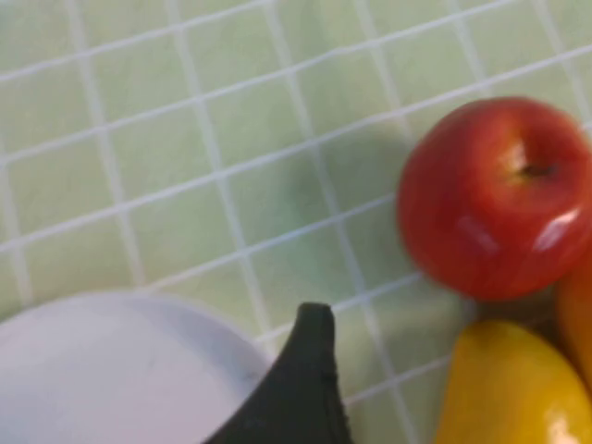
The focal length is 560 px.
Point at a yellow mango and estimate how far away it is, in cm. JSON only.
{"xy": [514, 392], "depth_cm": 21.8}
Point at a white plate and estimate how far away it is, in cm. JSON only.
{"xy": [102, 369], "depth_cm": 24.9}
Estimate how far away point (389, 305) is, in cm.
26.9
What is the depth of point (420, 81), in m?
0.299
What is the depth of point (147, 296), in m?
0.241
